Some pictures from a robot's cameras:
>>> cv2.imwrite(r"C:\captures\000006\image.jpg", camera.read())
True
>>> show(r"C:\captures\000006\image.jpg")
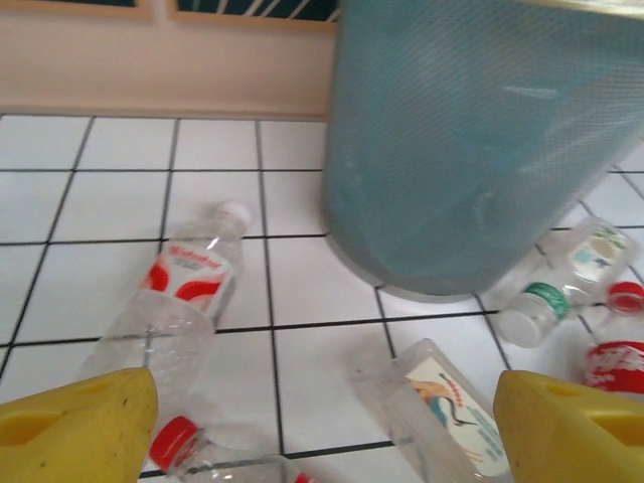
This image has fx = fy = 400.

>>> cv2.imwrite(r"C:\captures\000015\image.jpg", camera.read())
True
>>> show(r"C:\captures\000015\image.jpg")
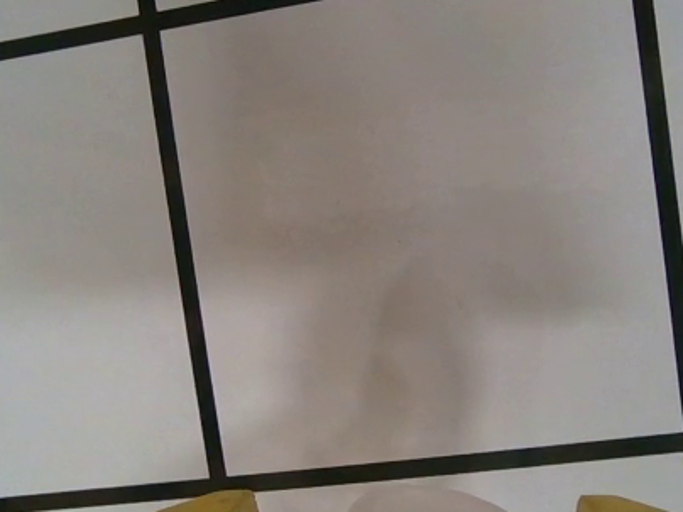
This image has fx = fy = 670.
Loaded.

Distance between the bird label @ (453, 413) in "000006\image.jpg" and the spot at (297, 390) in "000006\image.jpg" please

About 4.6 inches.

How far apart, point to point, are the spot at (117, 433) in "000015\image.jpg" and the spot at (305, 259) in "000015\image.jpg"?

Best guess: 2.3 inches.

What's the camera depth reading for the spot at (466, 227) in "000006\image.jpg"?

The depth is 11.2 inches.

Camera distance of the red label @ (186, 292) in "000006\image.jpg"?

Estimated at 11.0 inches.

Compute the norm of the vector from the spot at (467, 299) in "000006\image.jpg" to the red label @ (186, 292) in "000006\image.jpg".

It comes to 10.1 inches.

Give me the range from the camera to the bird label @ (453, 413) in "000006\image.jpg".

Depth: 9.9 inches.

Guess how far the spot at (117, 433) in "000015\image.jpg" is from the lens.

The camera is 6.0 inches from the spot at (117, 433) in "000015\image.jpg".

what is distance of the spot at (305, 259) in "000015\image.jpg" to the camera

5.6 inches or so.

